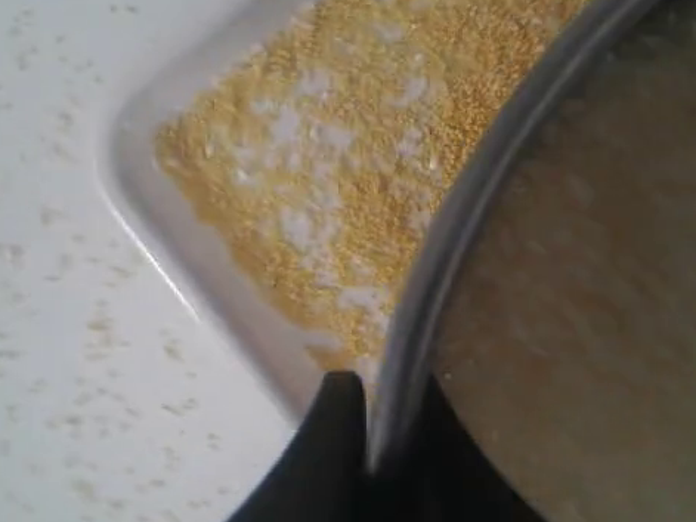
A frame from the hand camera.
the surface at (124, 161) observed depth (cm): 21.0
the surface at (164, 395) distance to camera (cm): 22.0
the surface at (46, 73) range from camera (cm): 22.1
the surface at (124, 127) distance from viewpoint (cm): 21.1
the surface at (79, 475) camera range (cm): 22.1
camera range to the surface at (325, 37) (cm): 21.1
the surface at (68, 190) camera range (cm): 22.1
